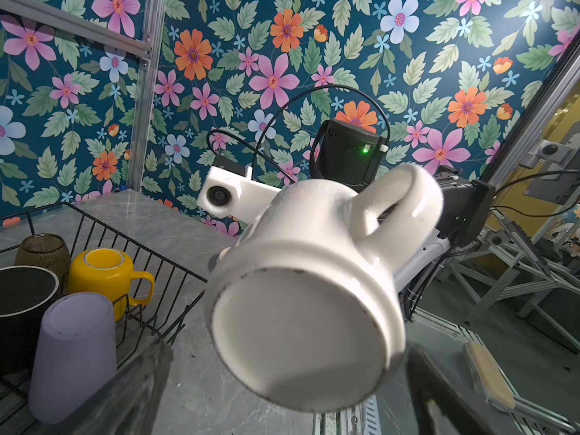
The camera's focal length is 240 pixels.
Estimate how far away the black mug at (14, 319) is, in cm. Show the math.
Actual size ≈ 12.4 cm
Edge pixels: (3, 267), (25, 368)
Size in pixels = √((25 - 3)² + (368 - 267)²) = 103 px
Depth = focal length · actual size / size in pixels = 240 · 12.4 / 103 = 28.9 cm
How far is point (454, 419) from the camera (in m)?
0.068
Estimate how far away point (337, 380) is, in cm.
9.8
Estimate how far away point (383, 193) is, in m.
0.096
